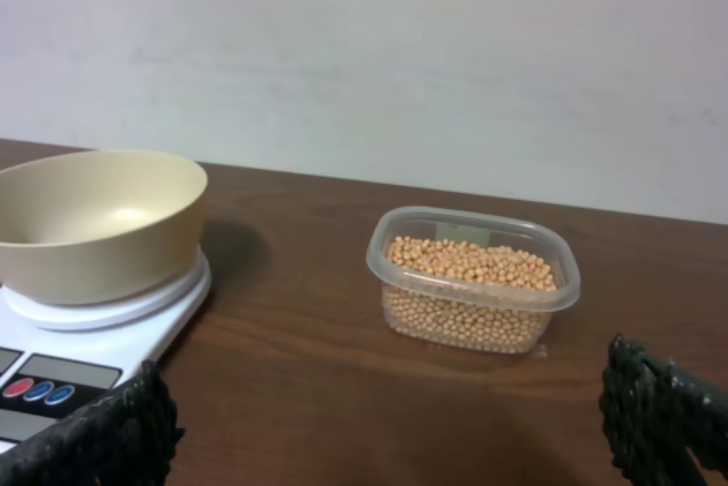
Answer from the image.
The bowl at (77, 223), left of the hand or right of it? left
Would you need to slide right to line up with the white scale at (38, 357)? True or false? false
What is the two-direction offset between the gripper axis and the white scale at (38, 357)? left 22 cm, down 12 cm
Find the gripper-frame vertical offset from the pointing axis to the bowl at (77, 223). down 7 cm
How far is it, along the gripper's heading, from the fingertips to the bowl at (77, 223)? 28 cm
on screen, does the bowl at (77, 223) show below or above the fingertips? above
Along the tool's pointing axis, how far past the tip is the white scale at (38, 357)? 16 cm
